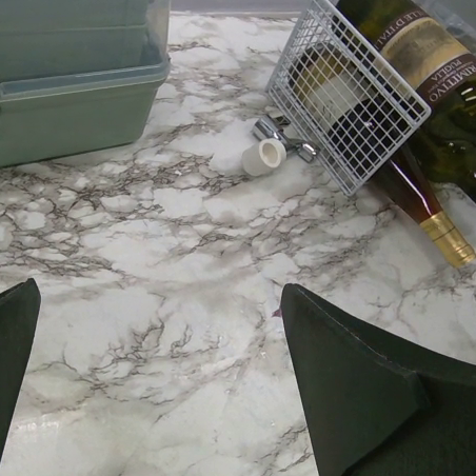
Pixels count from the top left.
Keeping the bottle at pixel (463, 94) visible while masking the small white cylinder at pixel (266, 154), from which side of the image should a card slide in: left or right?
left

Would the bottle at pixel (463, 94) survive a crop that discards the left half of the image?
yes

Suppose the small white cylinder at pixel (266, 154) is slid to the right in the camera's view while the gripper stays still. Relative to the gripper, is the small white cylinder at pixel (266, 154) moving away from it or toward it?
away from it

